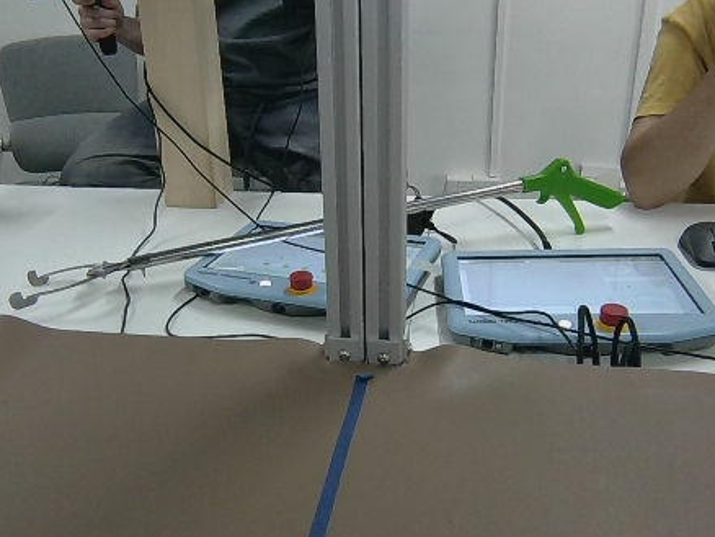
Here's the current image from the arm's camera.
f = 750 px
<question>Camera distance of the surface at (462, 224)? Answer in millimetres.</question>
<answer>Roughly 1177 mm from the viewpoint.</answer>
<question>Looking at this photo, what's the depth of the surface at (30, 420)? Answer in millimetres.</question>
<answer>Roughly 569 mm.</answer>
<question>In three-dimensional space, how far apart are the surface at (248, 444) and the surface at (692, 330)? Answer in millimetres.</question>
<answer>Looks like 516 mm.</answer>
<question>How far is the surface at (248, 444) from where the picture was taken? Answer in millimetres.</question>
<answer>Somewhere near 536 mm.</answer>
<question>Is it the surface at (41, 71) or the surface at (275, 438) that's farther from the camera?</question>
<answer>The surface at (41, 71), I'd say.</answer>
